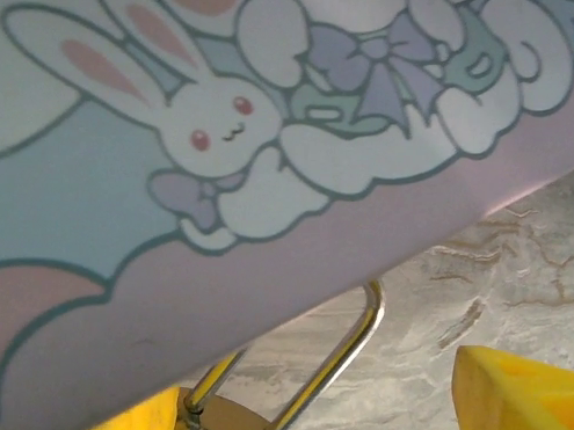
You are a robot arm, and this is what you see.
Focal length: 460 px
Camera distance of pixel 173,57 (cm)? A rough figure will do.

Roughly 5 cm.

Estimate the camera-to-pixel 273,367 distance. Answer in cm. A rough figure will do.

The camera is 13 cm from pixel 273,367.

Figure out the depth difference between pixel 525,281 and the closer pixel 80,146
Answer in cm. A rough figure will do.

Close to 12 cm.

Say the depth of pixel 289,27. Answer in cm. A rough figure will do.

It's 6 cm away.

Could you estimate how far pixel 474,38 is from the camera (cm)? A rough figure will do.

7 cm from the camera.

